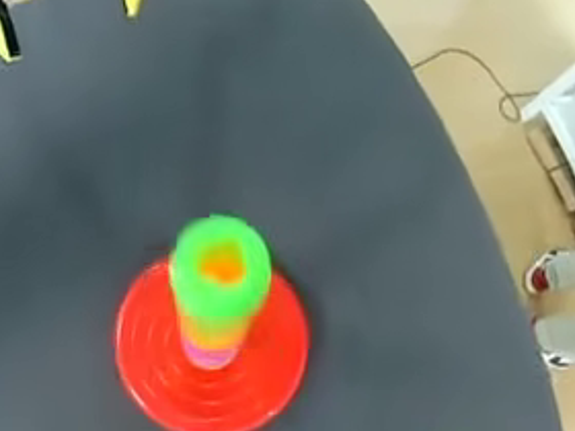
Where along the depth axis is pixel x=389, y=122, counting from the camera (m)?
0.490 meters.

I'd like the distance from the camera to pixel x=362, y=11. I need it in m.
0.553 meters.

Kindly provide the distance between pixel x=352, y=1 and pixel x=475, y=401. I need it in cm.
53.2 centimeters.

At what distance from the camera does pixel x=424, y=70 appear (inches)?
59.6 inches.

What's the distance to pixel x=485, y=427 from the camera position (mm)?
386 millimeters.

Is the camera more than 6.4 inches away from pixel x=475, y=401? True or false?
True.

